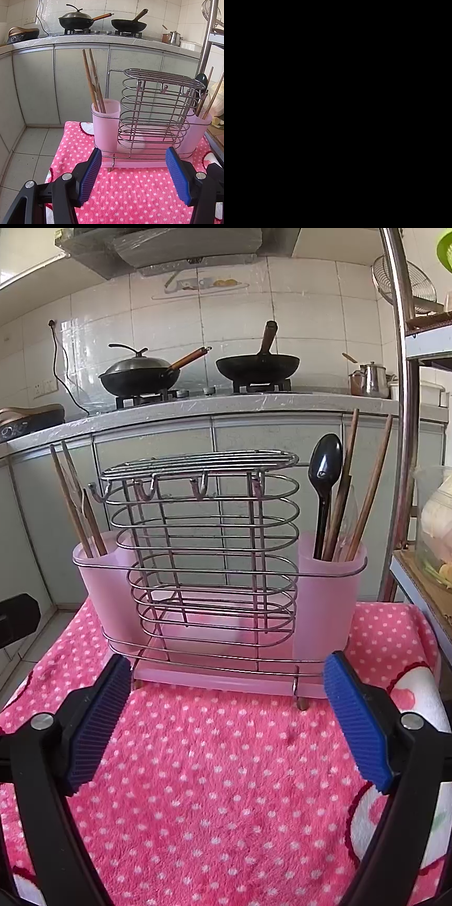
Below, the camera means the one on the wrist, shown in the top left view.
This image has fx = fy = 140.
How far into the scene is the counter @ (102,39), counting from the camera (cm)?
82.3 cm
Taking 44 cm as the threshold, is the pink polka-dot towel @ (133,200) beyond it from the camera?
no
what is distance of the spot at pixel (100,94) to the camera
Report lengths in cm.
28.0 cm
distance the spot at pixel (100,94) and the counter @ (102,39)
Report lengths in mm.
703 mm
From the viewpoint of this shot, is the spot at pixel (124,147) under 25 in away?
yes
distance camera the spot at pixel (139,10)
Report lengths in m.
1.159 m
